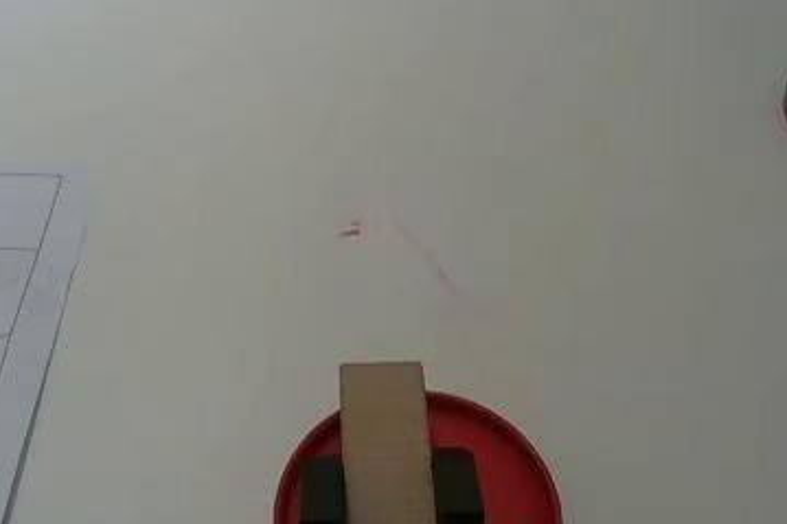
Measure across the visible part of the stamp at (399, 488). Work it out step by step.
Real size ≈ 1.7 cm
Endpoints: (344, 491), (431, 487)
Size in the image = √((431 − 344)² + (491 − 487)²) = 87 px
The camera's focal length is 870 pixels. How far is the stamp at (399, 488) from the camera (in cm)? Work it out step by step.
Distance = focal length × real size ÷ size in the image = 870 × 1.7 ÷ 87 = 17.0 cm
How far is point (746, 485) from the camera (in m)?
0.204
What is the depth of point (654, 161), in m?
0.276
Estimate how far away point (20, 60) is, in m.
0.309
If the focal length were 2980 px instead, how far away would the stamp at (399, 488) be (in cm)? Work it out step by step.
Distance = focal length × real size ÷ size in the image = 2980 × 1.7 ÷ 87 = 58.2 cm
